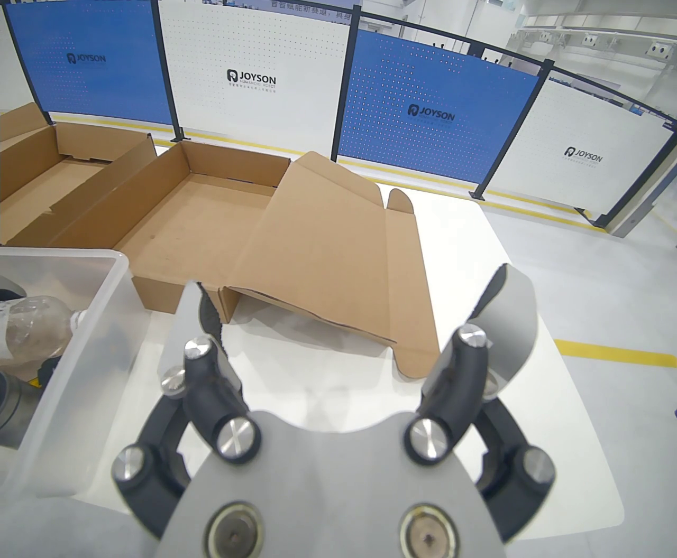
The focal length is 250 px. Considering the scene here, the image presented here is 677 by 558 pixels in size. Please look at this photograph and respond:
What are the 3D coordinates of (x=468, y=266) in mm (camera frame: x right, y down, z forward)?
(228, -5, 437)

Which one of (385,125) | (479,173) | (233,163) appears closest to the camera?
(233,163)

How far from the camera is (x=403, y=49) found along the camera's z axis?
1757 mm

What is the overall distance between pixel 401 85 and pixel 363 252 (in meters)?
2.137

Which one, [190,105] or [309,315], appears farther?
[190,105]

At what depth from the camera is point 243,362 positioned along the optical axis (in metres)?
0.271

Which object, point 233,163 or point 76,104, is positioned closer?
point 233,163

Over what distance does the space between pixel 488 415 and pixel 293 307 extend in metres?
0.205

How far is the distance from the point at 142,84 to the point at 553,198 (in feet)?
12.915

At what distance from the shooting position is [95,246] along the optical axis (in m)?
0.319

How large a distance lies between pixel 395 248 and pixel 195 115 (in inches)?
104.79

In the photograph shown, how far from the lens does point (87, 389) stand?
0.589 ft

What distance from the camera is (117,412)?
0.725 ft

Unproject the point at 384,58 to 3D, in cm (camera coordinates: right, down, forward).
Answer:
(34.9, -156.8, 181.0)

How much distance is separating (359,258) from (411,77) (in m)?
2.158

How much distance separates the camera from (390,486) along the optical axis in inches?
2.00

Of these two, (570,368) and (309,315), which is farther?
(570,368)

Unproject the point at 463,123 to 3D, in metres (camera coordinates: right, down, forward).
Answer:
(1.048, -1.209, 2.048)

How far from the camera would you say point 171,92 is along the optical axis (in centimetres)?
210.1

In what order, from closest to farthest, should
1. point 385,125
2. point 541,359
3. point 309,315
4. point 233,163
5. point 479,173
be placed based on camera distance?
point 309,315 → point 541,359 → point 233,163 → point 385,125 → point 479,173

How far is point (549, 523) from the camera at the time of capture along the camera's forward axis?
20.6 cm

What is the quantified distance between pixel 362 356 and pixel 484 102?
2431 millimetres

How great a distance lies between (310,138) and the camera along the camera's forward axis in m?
2.300
